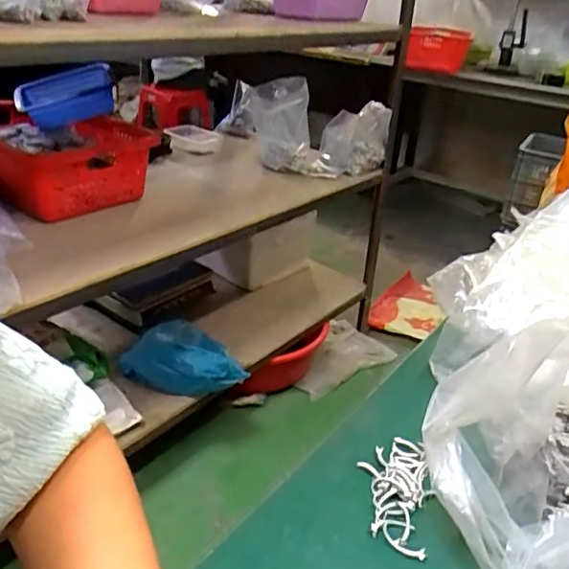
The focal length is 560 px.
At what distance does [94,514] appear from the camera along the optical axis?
0.300m

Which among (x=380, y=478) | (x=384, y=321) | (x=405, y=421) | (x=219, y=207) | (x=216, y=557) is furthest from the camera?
(x=384, y=321)

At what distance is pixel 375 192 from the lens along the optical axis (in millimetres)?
2316

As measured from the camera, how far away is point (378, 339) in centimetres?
180.4

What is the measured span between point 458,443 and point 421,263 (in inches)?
76.81

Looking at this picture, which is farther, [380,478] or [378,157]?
[378,157]

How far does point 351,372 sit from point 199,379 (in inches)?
23.02

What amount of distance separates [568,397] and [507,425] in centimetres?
9.5

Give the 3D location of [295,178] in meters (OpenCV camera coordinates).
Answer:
(0.028, -0.269, 1.416)

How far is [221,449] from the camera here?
4.441 feet

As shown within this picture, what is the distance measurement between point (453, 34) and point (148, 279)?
1308 millimetres

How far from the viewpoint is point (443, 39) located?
6.539 feet

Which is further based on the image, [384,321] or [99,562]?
[384,321]

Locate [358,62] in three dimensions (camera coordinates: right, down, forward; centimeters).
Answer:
(31.9, -95.3, 239.4)

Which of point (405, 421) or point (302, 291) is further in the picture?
point (302, 291)

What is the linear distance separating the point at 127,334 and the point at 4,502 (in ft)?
3.990

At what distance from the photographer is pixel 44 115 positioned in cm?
138.2

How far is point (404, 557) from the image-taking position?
36.6 cm

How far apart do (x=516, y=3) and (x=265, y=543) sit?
5.484 ft

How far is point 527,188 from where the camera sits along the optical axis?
1760mm

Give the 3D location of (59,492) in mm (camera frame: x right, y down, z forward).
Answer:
(-121, 112, 300)

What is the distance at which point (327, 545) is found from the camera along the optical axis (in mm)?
371

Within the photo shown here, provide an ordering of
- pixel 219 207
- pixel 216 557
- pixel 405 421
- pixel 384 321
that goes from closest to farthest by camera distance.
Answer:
pixel 216 557 → pixel 405 421 → pixel 219 207 → pixel 384 321
